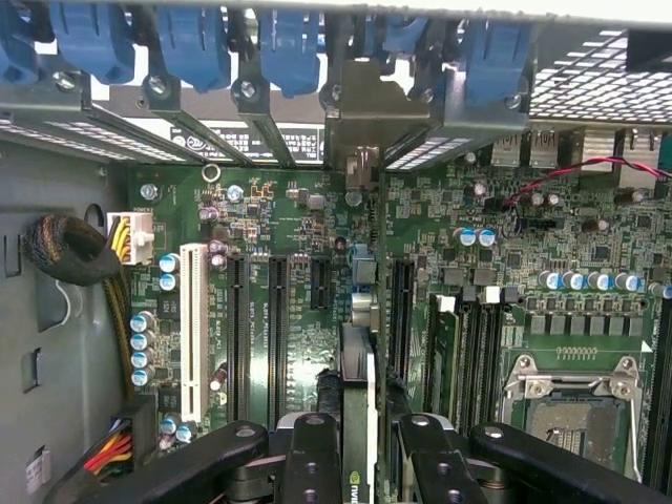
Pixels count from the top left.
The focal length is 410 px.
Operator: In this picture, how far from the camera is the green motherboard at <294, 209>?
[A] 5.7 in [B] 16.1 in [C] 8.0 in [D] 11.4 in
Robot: C
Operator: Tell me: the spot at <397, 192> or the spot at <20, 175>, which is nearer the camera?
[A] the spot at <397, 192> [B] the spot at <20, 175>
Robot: B
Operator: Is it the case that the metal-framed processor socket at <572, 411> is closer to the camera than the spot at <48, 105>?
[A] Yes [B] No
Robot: B
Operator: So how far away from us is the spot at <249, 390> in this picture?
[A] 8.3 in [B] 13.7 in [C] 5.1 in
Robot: A
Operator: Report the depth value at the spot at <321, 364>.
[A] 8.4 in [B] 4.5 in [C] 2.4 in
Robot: A
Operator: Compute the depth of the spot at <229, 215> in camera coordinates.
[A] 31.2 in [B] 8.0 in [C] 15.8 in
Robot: B
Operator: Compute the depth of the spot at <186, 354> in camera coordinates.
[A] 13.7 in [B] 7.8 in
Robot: B
